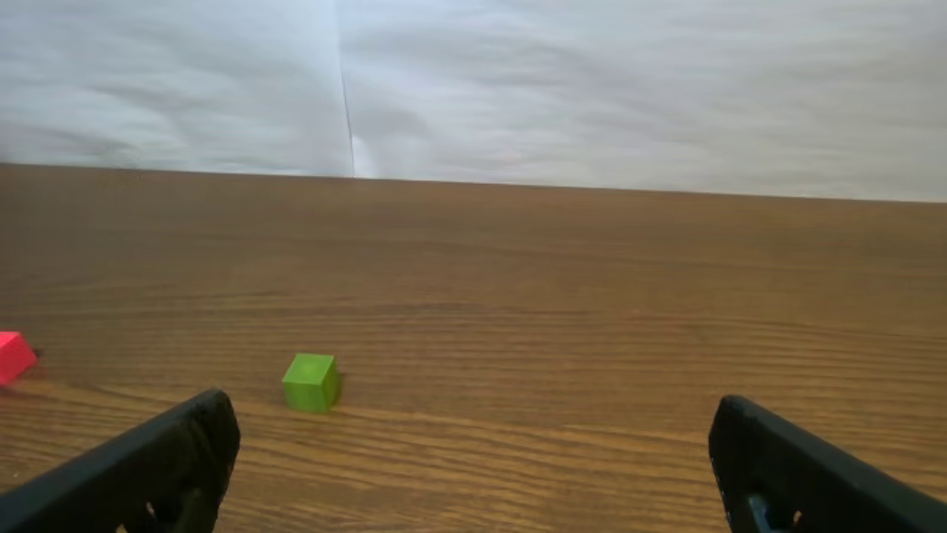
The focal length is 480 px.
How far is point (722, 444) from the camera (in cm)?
9.3
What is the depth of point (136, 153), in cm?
66.6
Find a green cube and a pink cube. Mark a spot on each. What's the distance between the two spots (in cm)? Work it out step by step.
Green cube: at (311, 381), depth ≈ 30.6 cm
Pink cube: at (12, 357), depth ≈ 33.7 cm
Offset across the image ≈ 22.2 cm
Depth offset = 33.7 − 30.6 = 3.1 cm
Distance = √(offset across the image² + depth offset²) = √(22.2² + 3.1²) = 22.4 cm
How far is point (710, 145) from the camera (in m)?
0.578
